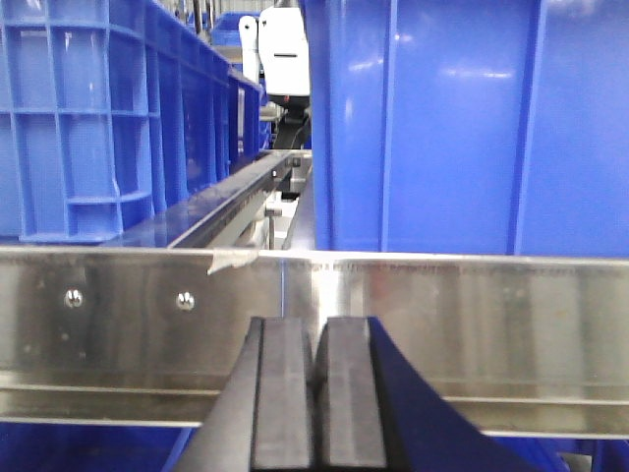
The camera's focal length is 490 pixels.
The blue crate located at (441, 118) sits 250 mm from the camera.
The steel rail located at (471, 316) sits 244 mm from the camera.
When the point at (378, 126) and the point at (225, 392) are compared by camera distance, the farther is the point at (378, 126).
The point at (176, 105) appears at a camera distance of 409 mm.
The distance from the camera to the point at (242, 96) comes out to 806 mm.
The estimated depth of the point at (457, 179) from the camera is 259 mm.
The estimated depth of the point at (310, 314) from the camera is 246 mm.
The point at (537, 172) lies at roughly 258 mm from the camera.
